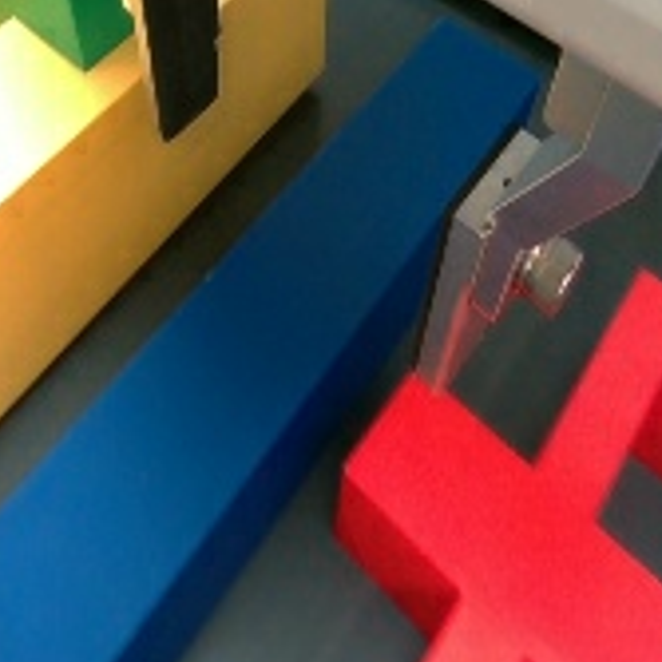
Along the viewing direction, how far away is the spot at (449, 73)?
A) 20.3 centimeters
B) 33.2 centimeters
A
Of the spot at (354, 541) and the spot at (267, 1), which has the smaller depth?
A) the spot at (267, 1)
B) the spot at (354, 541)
B
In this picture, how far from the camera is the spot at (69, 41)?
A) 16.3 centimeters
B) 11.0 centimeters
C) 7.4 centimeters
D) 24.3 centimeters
A
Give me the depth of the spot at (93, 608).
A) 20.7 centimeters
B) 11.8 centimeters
B
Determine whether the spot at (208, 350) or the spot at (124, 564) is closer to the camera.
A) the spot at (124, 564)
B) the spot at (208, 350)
A
